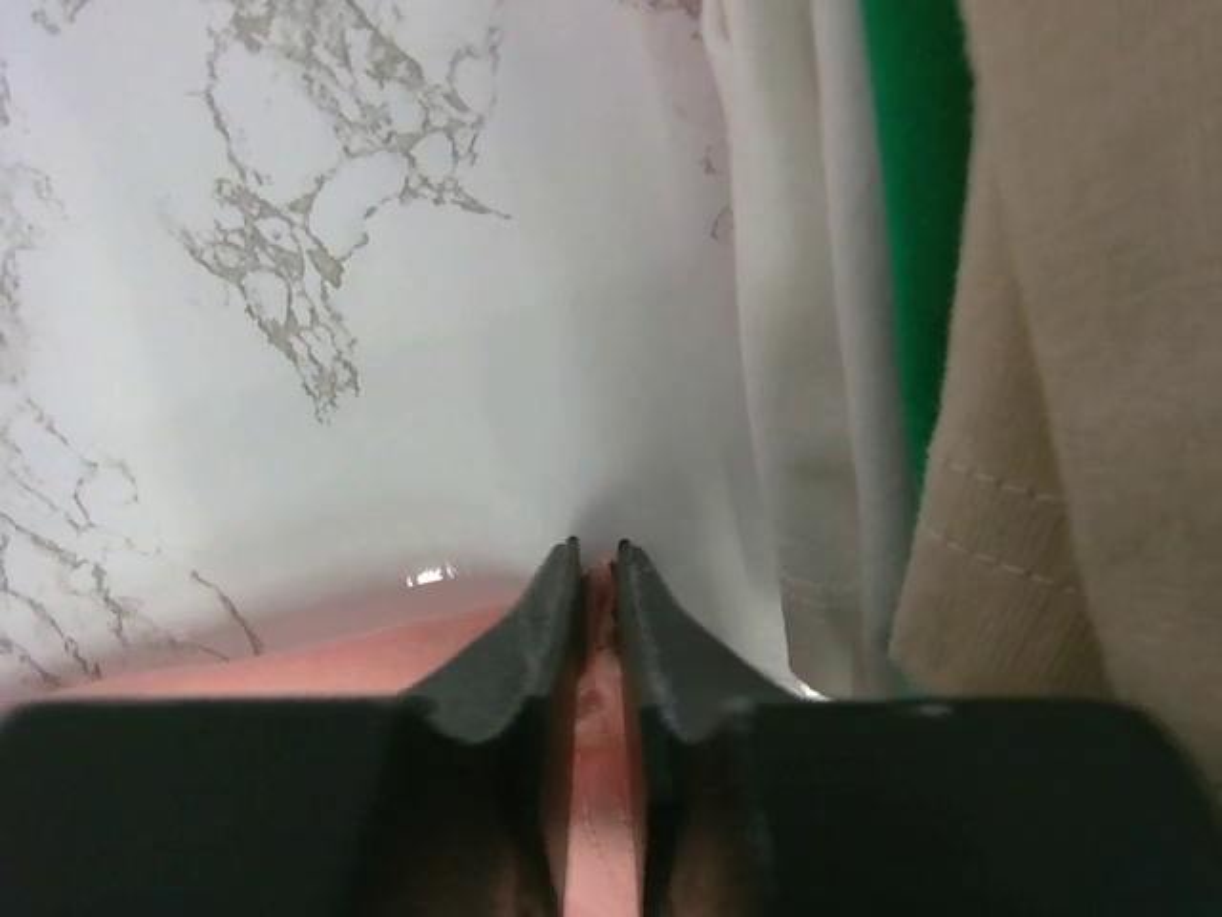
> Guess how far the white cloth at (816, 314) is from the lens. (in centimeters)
Close to 10.3 centimetres.
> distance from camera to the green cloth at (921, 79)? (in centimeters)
It's 7.7 centimetres away.
